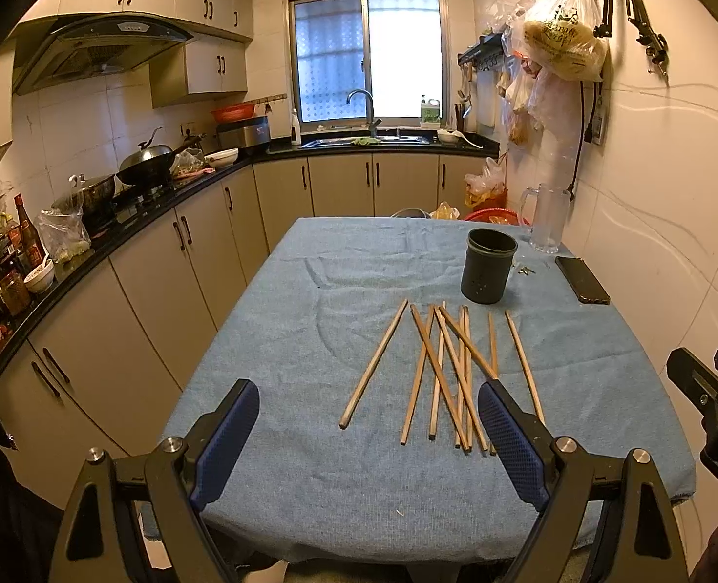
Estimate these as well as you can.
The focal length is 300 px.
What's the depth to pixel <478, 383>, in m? approx. 0.328 m
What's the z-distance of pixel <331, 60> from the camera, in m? approx. 1.753 m
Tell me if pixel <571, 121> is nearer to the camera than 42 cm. no
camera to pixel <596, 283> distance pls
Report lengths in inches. approx. 18.7 in
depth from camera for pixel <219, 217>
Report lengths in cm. approx. 135.0 cm
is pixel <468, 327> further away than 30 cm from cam yes
